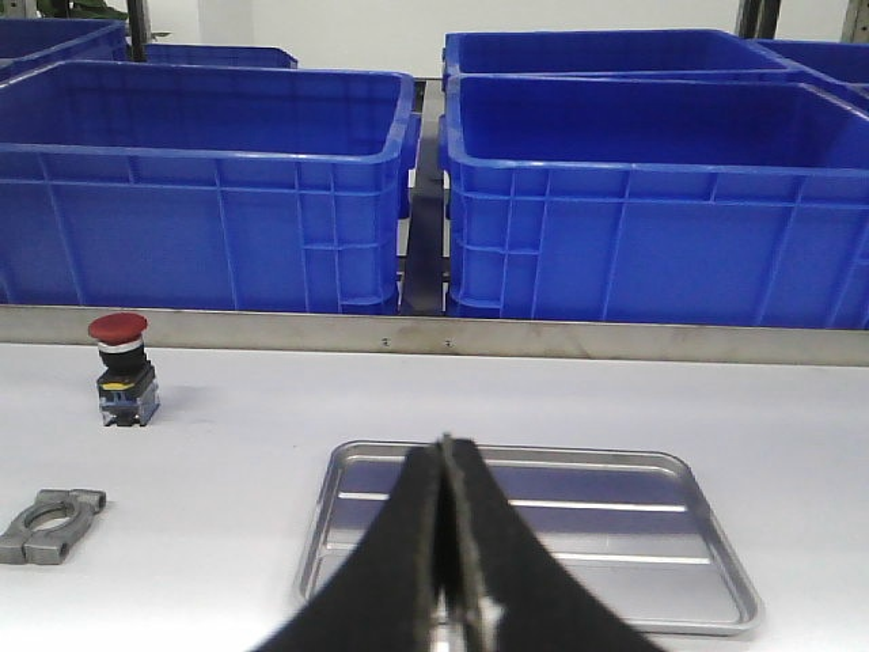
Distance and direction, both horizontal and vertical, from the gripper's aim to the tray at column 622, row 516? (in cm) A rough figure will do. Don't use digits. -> right eleven centimetres, then down eighteen centimetres
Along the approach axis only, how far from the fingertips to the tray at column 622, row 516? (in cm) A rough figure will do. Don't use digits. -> twenty-four centimetres
